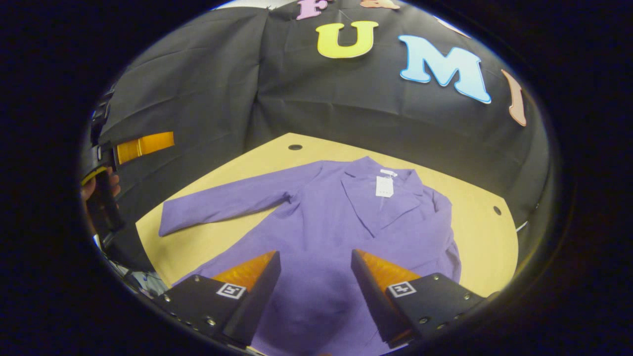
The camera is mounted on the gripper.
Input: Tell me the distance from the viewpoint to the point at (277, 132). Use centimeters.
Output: 86 centimeters.
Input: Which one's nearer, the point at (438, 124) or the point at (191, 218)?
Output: The point at (191, 218).
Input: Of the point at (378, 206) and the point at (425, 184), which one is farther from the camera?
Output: The point at (425, 184).
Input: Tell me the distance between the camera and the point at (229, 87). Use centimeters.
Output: 67 centimeters.
